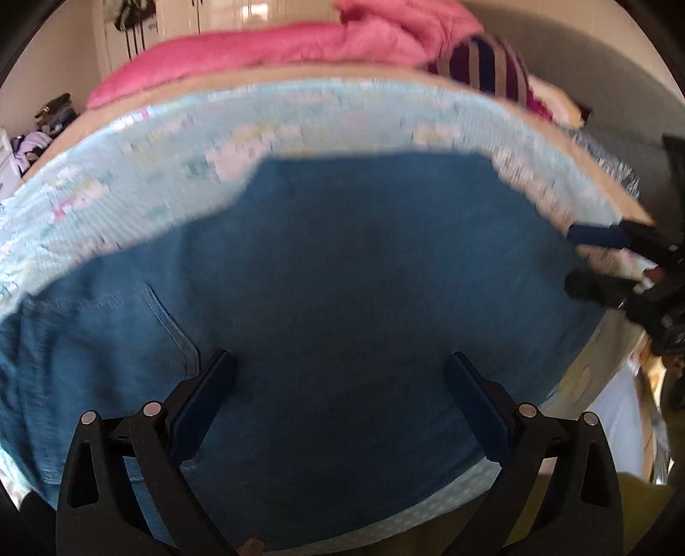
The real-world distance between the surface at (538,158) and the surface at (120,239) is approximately 21.6 inches.
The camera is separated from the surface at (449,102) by 15.6 inches.
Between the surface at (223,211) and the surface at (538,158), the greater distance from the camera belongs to the surface at (538,158).
